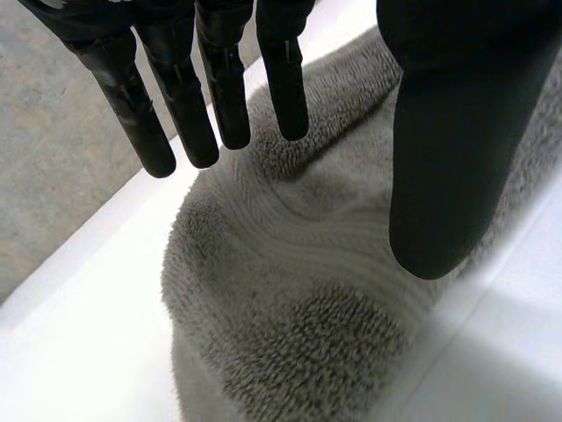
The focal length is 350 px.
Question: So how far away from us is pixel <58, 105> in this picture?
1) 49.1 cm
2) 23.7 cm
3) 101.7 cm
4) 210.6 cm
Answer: 1

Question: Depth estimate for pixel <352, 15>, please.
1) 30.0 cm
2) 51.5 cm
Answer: 2

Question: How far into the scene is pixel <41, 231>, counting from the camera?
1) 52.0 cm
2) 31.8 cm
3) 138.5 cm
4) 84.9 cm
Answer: 1

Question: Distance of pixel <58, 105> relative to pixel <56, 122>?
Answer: 2.5 cm.

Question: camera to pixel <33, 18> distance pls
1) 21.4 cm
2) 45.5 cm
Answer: 2

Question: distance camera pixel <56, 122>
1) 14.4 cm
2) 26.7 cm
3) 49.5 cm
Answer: 3

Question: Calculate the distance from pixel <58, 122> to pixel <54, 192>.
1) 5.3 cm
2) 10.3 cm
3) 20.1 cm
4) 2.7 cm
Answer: 2

